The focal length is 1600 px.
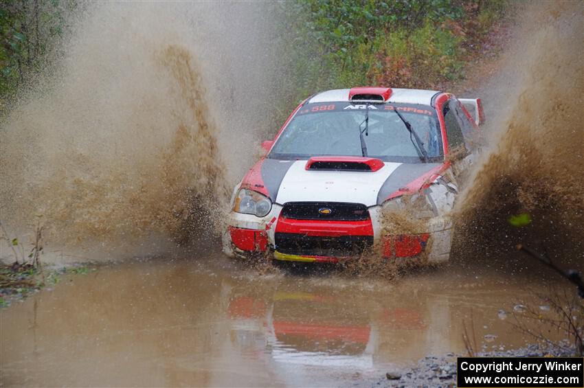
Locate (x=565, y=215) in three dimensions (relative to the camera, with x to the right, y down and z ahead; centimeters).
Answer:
(271, 21, 1583)

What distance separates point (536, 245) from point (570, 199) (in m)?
0.67

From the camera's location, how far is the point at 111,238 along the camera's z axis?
1703cm

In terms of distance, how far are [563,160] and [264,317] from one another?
5314 mm

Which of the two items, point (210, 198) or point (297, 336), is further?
point (210, 198)

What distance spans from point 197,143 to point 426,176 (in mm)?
4172

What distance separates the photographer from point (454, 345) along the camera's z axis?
36.2 feet

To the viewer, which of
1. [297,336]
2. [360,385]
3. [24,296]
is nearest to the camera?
[360,385]

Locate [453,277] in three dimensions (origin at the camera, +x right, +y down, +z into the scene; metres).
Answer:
(1.47, 0.76, 14.52)

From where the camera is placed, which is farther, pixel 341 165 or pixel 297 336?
pixel 341 165

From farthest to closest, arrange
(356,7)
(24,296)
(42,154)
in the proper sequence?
(356,7)
(42,154)
(24,296)

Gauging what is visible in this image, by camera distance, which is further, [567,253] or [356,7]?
[356,7]

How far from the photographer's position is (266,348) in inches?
434

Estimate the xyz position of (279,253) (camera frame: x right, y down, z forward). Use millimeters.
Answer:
(-109, 539, 14430)

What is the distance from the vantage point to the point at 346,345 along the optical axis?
36.4ft

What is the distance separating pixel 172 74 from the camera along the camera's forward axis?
2087cm

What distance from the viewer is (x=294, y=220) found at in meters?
14.3

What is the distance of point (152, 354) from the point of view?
422 inches

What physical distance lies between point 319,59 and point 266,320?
791 inches

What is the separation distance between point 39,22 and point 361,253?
12.6m

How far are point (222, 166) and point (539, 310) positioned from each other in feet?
21.0

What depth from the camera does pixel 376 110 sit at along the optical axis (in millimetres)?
17094

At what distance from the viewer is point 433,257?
14.2 m
